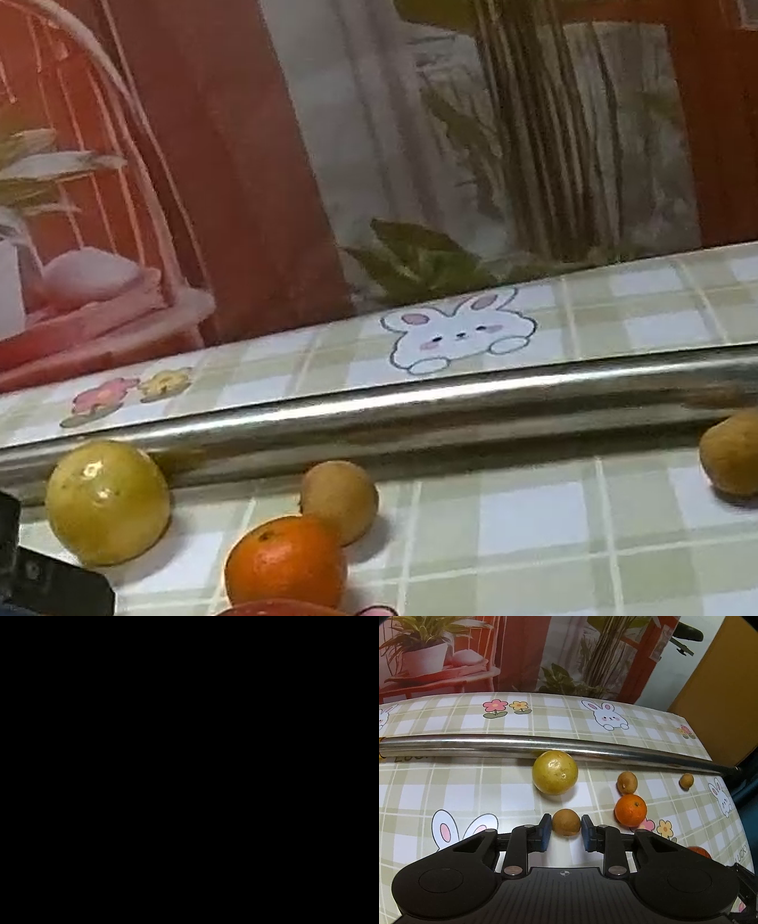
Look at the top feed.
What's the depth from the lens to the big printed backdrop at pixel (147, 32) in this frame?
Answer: 62.0 cm
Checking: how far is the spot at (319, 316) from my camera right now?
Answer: 71.2 cm
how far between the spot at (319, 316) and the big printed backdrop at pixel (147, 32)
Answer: 27.3 cm
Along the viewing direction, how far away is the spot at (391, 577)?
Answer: 26.4 cm
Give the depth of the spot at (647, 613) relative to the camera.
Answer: 22.1 cm
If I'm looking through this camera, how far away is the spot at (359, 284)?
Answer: 70.0 cm
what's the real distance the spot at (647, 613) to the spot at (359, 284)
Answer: 49.9 cm
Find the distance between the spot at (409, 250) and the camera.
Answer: 68.5 cm
